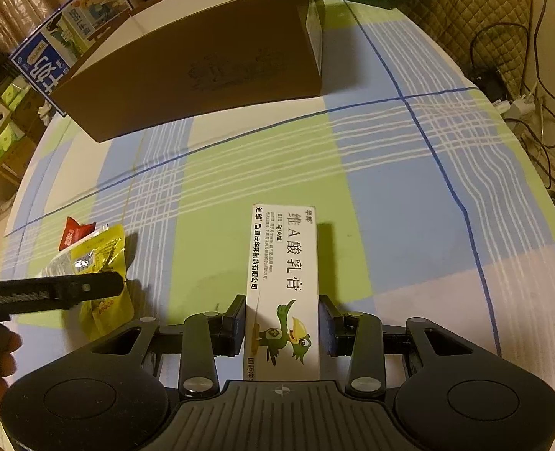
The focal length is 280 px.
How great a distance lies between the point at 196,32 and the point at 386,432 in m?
0.280

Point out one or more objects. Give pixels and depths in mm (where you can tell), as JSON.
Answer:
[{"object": "power strip", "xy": [524, 106]}, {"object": "large brown cardboard box", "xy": [198, 64], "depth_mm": 239}, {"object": "white ointment box", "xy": [283, 275], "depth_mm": 139}, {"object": "blue printed carton", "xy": [53, 60]}]

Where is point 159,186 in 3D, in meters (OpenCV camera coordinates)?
(-0.121, -0.040, 0.275)

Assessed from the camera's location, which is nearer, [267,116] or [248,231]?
[248,231]

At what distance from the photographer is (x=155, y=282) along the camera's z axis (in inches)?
8.76

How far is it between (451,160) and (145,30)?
553mm

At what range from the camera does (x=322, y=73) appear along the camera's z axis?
28.1 centimetres

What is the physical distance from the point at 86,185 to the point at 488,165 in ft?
1.485

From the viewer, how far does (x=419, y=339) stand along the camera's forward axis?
0.072 meters

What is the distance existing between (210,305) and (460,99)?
0.945ft

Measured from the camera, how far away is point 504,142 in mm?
182

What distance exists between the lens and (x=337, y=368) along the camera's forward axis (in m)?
0.137

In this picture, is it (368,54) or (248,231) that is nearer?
(248,231)

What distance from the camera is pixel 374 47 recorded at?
11.13 inches

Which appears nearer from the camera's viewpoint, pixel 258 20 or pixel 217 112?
pixel 258 20

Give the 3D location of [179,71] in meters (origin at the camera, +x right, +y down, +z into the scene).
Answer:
(-0.099, -0.155, 0.247)

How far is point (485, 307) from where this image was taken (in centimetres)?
13.9

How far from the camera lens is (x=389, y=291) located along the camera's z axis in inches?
6.52
